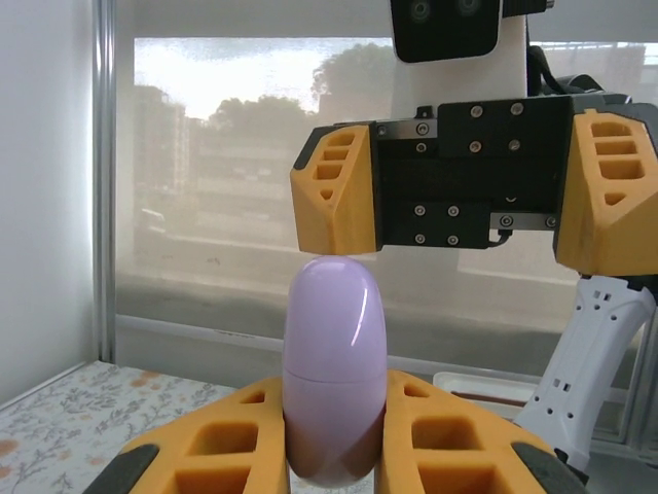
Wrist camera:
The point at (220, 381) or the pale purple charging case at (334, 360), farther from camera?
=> Of the two, the point at (220, 381) and the pale purple charging case at (334, 360), the farther is the point at (220, 381).
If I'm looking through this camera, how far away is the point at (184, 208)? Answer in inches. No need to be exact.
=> The camera sees the point at (184, 208) at a depth of 34 in.
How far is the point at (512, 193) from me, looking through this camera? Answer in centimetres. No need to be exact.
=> The distance from the camera to the point at (512, 193) is 18 cm.
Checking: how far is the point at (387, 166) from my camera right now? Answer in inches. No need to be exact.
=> The distance from the camera to the point at (387, 166) is 8 in.
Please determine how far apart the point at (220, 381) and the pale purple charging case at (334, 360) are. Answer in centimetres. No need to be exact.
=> The direct distance between the point at (220, 381) and the pale purple charging case at (334, 360) works out to 89 cm.
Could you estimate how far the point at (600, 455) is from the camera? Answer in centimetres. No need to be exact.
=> The depth of the point at (600, 455) is 64 cm.
